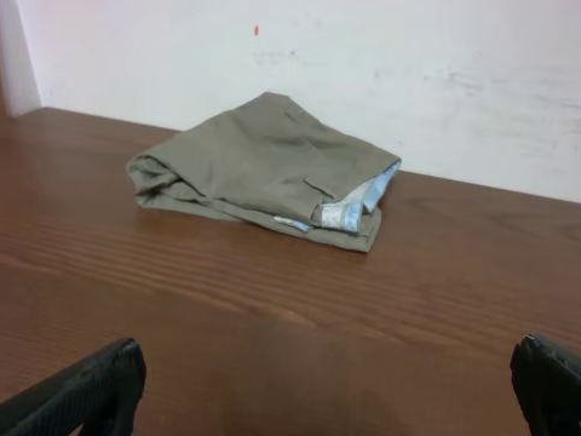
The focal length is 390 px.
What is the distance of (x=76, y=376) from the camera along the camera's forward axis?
0.08 metres

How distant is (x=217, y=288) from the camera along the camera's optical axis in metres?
0.35

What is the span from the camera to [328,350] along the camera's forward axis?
0.30 m

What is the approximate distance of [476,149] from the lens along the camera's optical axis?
21.86 inches

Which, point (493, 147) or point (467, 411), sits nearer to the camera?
point (467, 411)

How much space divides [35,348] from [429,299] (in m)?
0.31

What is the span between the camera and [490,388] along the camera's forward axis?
277 mm

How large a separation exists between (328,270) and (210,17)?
0.40 meters

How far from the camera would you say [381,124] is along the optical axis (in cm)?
56.8

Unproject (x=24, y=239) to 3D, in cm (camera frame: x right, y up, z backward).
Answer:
(-24.6, -2.0, -39.0)

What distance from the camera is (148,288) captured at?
0.34m

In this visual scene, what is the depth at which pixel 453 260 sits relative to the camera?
0.41m

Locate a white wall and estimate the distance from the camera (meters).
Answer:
(425, 73), 0.519 meters

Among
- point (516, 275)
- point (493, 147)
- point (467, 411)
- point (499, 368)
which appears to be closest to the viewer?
point (467, 411)

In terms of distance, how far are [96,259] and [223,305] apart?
13.0cm

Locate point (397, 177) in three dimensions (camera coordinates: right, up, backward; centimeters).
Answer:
(16.1, 6.1, -57.6)

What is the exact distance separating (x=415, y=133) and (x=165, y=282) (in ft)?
1.32

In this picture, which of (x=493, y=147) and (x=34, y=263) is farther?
(x=493, y=147)
